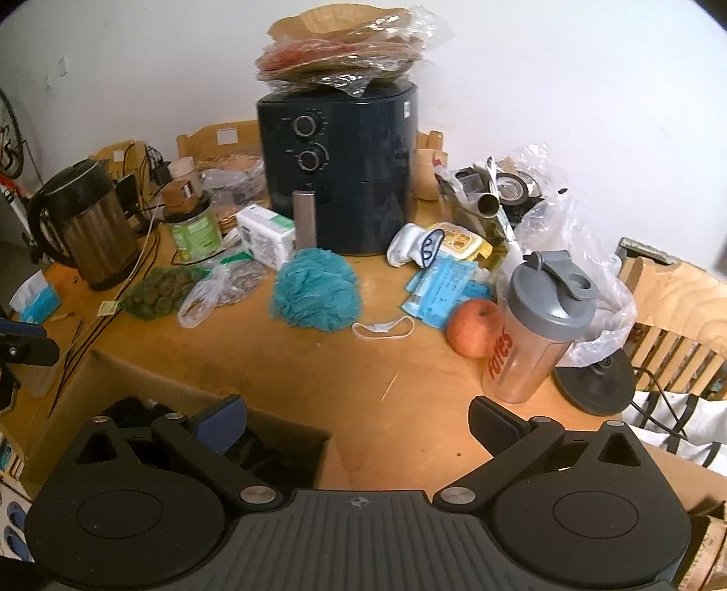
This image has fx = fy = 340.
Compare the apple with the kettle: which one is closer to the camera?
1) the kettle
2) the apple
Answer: 2)
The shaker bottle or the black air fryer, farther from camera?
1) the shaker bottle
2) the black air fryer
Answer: 2)
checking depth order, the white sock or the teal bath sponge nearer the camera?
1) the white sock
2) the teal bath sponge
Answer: 2)
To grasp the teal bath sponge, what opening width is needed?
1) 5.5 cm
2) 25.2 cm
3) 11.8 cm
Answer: 3)
